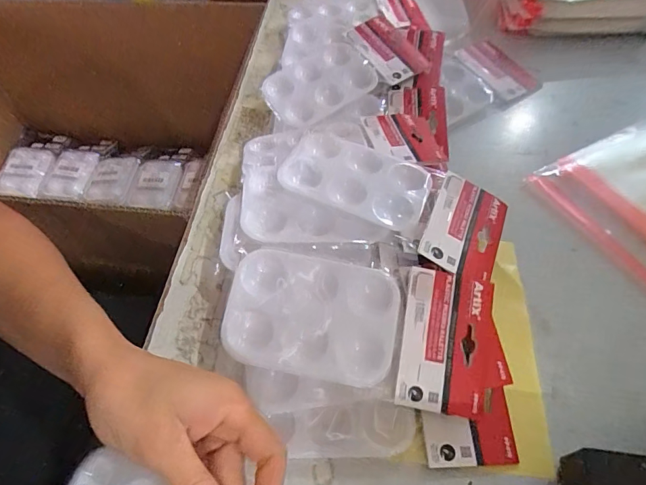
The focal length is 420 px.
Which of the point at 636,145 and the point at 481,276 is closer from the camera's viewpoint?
the point at 481,276

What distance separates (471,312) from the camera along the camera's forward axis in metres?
0.310

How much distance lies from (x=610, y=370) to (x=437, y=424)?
148 mm

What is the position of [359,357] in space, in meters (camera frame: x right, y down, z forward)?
(0.026, 0.082, 0.297)

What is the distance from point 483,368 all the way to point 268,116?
0.374 meters

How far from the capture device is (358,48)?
0.505 metres

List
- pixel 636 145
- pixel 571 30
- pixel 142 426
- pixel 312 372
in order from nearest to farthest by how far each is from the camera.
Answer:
pixel 142 426 < pixel 312 372 < pixel 636 145 < pixel 571 30

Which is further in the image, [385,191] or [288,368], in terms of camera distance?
[385,191]

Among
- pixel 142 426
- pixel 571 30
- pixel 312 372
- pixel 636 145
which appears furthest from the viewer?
pixel 571 30

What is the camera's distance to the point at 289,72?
50.7 centimetres

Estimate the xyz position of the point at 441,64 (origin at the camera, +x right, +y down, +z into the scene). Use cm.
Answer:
(14.6, -22.0, 52.4)

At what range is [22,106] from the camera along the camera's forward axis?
0.891m

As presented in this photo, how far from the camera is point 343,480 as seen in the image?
11.30 inches

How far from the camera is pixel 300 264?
31.7 cm

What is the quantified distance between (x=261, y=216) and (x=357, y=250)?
0.085 meters

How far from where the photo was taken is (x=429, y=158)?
0.399 metres

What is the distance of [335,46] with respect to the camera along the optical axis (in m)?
0.512

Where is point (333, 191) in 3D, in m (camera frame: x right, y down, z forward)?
(0.009, -0.042, 0.345)

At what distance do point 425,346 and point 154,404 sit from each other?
0.187 meters

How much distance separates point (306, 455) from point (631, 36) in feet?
2.113

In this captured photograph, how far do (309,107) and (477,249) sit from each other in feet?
0.811

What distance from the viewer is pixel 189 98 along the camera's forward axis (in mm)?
925

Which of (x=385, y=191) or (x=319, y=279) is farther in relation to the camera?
(x=385, y=191)
